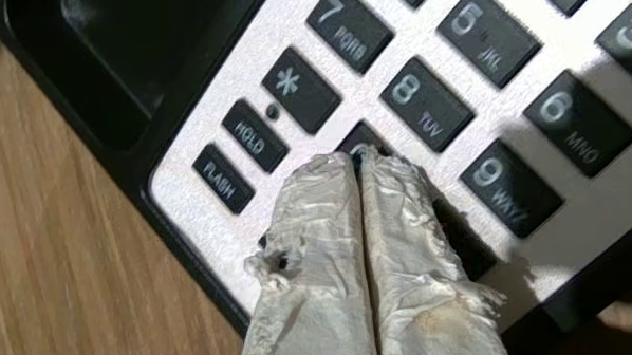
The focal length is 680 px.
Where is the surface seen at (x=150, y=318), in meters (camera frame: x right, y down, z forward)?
(-0.047, 0.040, 0.192)

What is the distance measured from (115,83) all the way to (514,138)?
0.312ft

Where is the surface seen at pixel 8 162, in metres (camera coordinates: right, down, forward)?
(-0.095, -0.005, 0.210)

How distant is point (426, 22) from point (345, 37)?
1.5 cm

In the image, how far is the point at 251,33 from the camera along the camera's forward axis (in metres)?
0.135

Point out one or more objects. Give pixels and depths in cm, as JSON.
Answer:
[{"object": "keypad", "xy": [495, 34], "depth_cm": 11.3}]

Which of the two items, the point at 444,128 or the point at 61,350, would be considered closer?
the point at 444,128

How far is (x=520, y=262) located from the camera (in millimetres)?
116

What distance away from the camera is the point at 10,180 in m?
0.210

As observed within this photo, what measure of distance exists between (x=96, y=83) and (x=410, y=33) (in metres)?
0.081

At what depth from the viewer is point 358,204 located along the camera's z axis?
0.113m

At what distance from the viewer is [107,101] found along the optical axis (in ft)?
0.530

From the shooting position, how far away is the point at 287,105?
0.132 m

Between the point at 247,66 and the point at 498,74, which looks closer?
the point at 498,74

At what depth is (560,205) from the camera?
112 mm

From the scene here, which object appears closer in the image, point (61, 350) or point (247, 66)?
point (247, 66)

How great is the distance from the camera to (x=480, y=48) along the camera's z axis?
0.114 meters

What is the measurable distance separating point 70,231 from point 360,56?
4.67 inches
